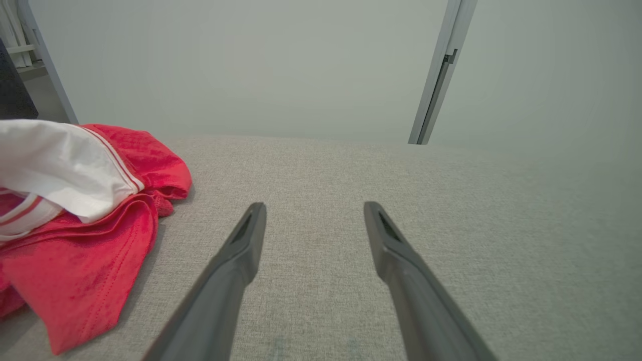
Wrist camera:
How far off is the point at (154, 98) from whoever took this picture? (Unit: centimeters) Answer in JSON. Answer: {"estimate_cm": 65.0}
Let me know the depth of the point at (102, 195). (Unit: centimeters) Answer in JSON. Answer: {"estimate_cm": 18.3}
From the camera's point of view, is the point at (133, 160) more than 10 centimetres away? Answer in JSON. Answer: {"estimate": true}
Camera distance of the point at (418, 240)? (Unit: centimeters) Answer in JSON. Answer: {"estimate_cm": 23.1}
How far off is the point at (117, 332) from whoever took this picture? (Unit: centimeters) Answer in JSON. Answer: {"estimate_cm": 15.8}
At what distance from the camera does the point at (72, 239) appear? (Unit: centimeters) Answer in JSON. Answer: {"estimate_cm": 16.9}
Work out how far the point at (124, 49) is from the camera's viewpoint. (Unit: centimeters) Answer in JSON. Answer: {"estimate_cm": 57.8}
